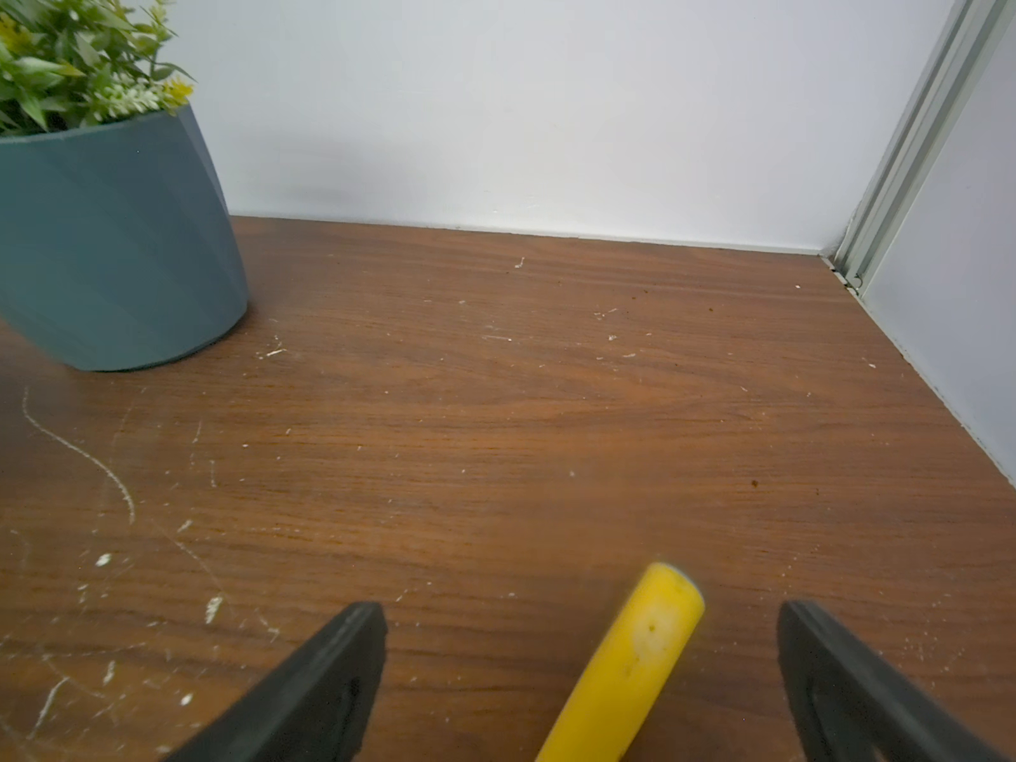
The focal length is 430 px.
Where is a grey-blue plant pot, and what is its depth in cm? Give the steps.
Location: (84, 233)
Edge pixels: (71, 130), (103, 369)
Apparent span = √((103 - 71)² + (369 - 130)²) = 241 px
True span ≈ 11.9 cm
Depth = focal length · true span / apparent span = 430 · 11.9 / 241 = 21.2 cm
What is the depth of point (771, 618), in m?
0.178
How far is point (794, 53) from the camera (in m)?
0.345
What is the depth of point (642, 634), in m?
0.149
